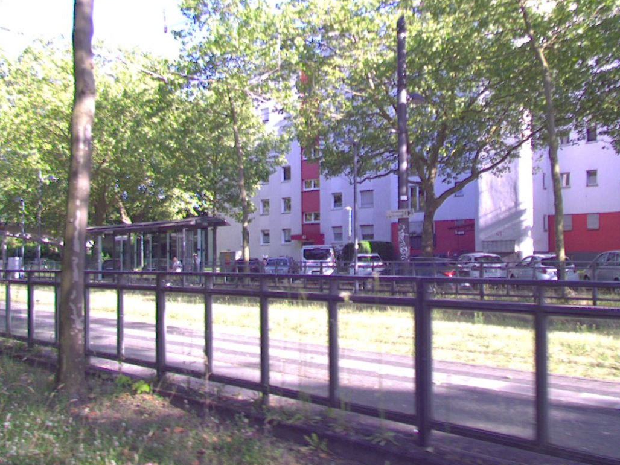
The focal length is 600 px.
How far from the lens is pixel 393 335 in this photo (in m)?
10.4

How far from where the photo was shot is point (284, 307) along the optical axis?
1648cm

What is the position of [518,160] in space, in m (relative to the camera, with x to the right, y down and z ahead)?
(12.96, -4.31, 36.72)

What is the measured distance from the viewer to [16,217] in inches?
2131

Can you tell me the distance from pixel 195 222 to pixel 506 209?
843 inches

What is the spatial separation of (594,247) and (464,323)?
98.0ft

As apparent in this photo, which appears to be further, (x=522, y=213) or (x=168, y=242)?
(x=168, y=242)

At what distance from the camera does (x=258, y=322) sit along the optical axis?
12.5 metres

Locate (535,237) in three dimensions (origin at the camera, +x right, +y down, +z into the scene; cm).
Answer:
(1433, 27, 3745)

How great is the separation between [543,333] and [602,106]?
60.4ft

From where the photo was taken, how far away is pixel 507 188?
37.1 metres

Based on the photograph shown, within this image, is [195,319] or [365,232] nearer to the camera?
[195,319]

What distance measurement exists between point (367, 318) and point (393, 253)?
112 feet

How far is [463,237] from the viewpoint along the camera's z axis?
43469 millimetres

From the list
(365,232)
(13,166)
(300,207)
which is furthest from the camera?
(300,207)

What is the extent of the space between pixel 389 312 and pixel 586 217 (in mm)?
29145

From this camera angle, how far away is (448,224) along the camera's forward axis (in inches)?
1739

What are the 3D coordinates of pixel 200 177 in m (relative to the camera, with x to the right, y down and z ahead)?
(-7.65, -3.72, 43.02)

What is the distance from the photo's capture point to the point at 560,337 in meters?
9.60

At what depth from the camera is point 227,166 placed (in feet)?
120

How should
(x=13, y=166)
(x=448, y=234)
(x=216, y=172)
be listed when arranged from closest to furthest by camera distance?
(x=216, y=172) → (x=13, y=166) → (x=448, y=234)

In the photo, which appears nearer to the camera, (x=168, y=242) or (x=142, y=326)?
(x=142, y=326)

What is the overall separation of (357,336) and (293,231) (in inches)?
1703
